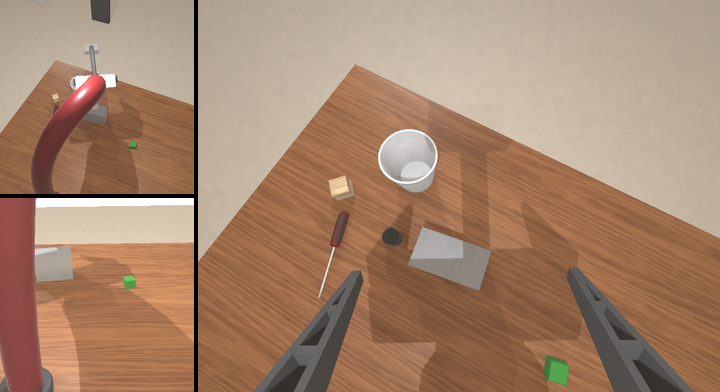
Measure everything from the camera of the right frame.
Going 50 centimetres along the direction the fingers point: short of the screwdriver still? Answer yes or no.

no

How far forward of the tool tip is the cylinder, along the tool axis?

~24.6 centimetres

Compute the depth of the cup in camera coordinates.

~48.3 centimetres

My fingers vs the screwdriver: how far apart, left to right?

left 20.6 centimetres

